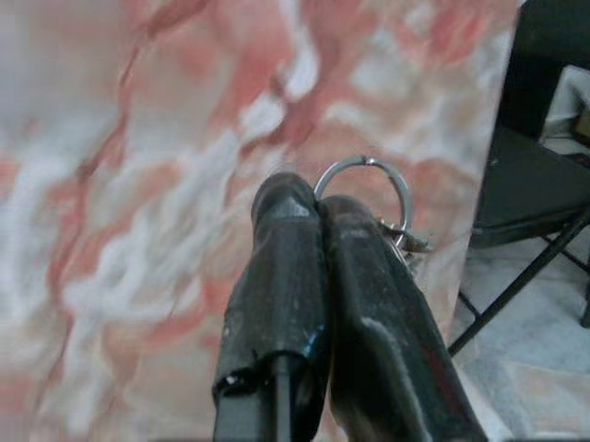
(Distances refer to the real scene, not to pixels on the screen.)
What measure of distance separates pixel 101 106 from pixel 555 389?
3.548 feet

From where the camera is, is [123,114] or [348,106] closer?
[123,114]

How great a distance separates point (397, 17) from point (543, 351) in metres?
1.016

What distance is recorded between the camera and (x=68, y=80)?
0.192 m

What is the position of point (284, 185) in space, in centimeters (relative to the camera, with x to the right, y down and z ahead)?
(-0.1, -0.7, 8.9)

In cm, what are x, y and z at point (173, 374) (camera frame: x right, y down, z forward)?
(-9.9, 14.1, 32.1)

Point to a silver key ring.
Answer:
(362, 188)

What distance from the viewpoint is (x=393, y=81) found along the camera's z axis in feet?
0.788

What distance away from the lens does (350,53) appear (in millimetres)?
224

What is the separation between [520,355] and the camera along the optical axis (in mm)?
911

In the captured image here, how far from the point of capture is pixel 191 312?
0.290 m

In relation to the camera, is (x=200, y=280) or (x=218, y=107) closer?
(x=218, y=107)

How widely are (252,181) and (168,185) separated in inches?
2.10

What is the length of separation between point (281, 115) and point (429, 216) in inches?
6.27

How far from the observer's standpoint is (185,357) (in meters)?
0.313

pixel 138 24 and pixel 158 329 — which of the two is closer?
pixel 138 24

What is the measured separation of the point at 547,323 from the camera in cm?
96.8

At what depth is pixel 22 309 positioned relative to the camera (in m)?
0.251
